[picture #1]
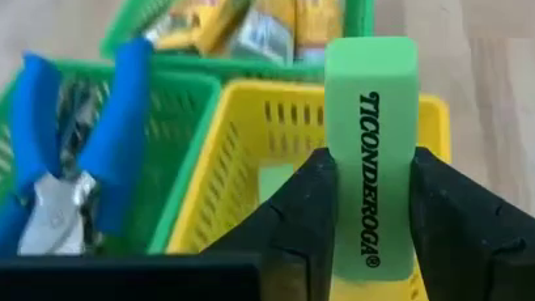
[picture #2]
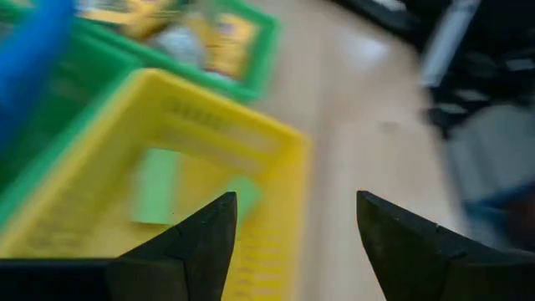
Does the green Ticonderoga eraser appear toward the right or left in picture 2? left
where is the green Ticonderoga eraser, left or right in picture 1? right
